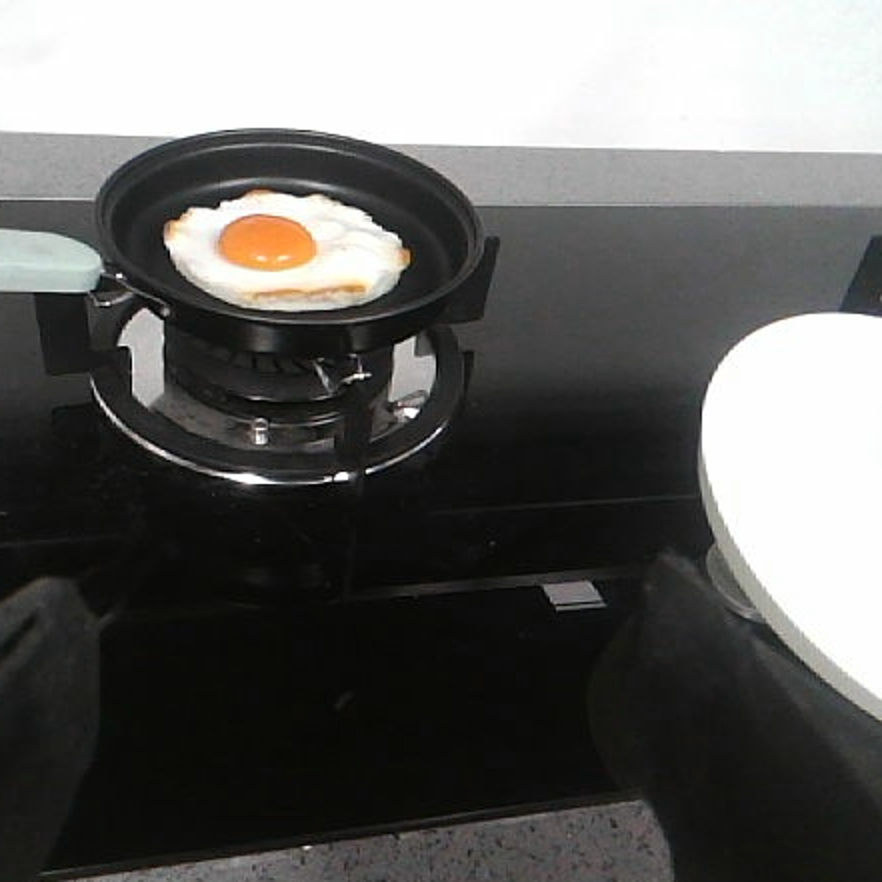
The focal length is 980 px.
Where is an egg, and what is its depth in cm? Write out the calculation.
Location: (271, 249)
Edges: (169, 251), (407, 251)
Size in pixels = 407 − 169 = 238 px
True size ≈ 10.3 cm
Distance = focal length × true size / size in pixels = 980 × 10.3 / 238 = 42.4 cm
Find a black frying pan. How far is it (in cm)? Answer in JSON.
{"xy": [213, 169], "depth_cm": 46.8}
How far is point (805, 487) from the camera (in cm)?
34.1
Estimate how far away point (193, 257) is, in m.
0.412
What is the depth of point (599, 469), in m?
0.447
